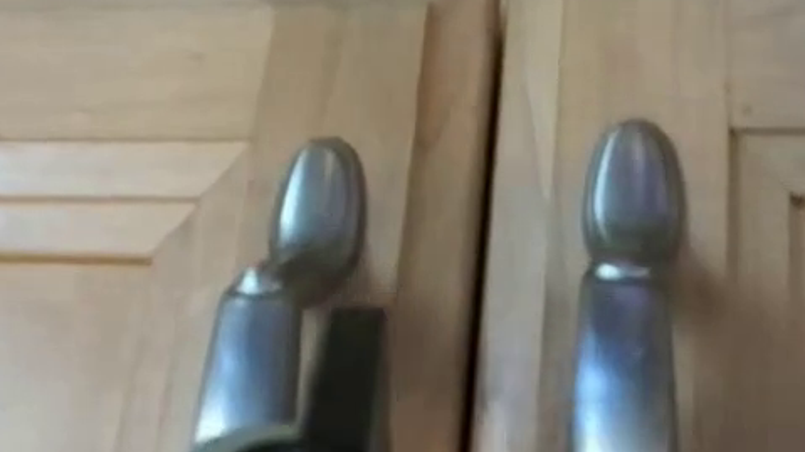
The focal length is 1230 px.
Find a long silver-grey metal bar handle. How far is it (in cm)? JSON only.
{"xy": [622, 427], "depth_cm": 16.6}
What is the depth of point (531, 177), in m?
0.21
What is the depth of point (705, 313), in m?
0.19
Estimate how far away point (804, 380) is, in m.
0.19
